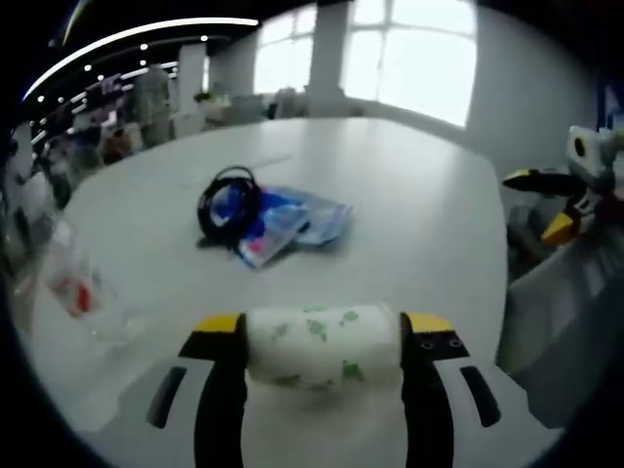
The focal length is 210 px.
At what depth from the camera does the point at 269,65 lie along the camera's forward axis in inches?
118.64

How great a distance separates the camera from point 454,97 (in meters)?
1.518

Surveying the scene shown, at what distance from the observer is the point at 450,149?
1081 millimetres

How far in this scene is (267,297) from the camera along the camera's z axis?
0.197 m

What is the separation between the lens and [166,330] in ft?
0.469

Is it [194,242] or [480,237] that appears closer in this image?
[194,242]

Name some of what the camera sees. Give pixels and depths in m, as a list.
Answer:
- paper cup [323,347]: 0.085 m

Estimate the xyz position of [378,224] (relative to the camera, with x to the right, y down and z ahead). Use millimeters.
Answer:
(92, -7, 318)

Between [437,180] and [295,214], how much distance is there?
1.576ft

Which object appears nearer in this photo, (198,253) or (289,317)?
(289,317)

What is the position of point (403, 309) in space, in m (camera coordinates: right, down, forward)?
(0.088, 0.086, 0.197)

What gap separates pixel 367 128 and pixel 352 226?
3.380 feet

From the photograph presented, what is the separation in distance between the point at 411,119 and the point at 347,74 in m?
1.107

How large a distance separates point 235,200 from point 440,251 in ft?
1.021

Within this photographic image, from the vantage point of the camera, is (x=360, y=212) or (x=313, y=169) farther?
(x=313, y=169)

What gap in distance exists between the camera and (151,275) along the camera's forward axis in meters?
0.188

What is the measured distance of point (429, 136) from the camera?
1415 mm

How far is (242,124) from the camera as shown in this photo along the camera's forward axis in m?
1.227
